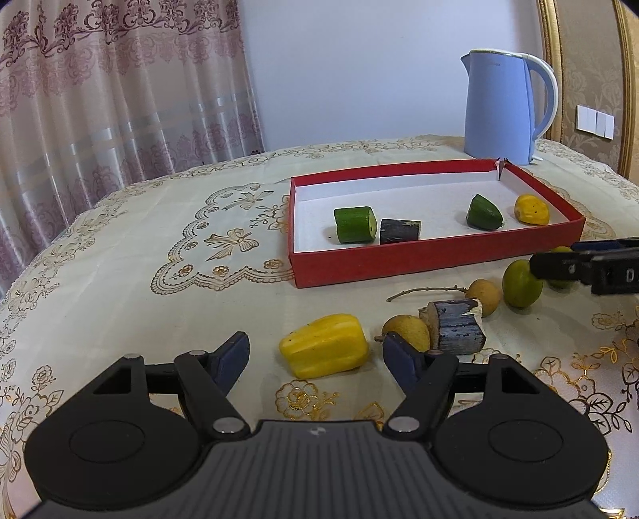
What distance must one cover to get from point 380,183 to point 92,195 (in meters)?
0.884

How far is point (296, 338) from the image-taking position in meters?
0.171

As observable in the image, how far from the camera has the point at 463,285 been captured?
0.220m

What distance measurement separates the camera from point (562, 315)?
6.78 inches

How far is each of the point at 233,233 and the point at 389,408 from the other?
26.5 centimetres

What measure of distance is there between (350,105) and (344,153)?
0.744 m

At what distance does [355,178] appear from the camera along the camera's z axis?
0.380 meters

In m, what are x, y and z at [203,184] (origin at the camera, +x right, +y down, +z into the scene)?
(-0.222, -0.158, 0.535)

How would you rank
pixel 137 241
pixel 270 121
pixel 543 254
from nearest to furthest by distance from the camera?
pixel 543 254, pixel 137 241, pixel 270 121

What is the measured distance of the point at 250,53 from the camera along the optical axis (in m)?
1.101

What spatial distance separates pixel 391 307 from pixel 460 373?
0.130 metres

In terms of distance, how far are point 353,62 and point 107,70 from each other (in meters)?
0.948

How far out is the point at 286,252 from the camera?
29.3 cm

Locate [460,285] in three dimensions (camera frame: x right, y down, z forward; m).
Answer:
(0.116, 0.016, 0.222)

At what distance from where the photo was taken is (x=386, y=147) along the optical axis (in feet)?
1.948

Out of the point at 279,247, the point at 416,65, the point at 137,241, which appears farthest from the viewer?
the point at 416,65

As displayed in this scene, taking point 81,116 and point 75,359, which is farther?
point 81,116

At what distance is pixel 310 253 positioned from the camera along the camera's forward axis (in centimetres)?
22.6

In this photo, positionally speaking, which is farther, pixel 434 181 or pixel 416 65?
pixel 416 65

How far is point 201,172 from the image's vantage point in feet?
2.016

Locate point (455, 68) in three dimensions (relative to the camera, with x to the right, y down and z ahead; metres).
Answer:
(0.548, -0.787, 0.904)

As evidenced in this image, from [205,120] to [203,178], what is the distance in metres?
0.727

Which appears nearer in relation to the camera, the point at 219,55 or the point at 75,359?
the point at 75,359
